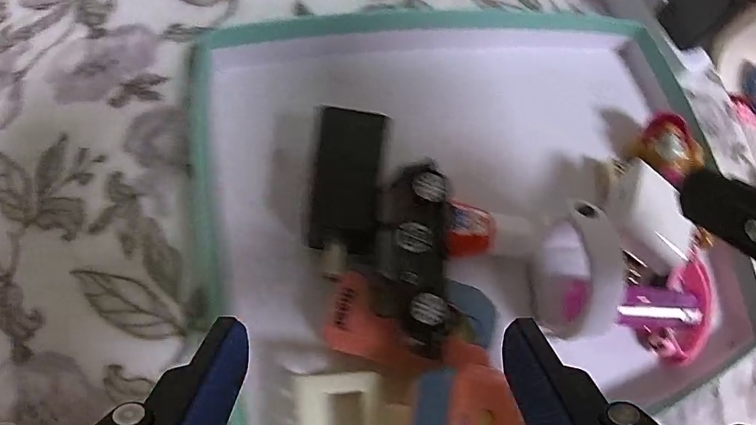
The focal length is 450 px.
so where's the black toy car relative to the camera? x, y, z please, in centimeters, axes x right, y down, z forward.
[1.5, 1.4, 15.4]
